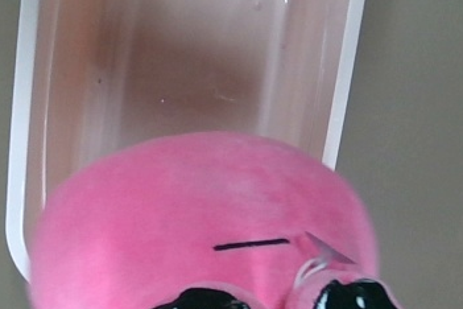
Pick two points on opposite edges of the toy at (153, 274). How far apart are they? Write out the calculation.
True span ≈ 15.8 cm
Edges: (30, 272), (376, 279)
Apparent span = √((376 - 30)² + (279 - 272)²) = 346 px
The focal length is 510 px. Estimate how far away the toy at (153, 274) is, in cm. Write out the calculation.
Distance from the camera = focal length · true span / apparent span = 510 · 15.8 / 346 = 23.3 cm
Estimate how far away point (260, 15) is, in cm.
49.2
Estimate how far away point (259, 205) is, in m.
0.232
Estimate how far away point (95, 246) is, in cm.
22.8
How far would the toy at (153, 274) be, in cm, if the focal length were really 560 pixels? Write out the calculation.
Distance from the camera = focal length · true span / apparent span = 560 · 15.8 / 346 = 25.6 cm
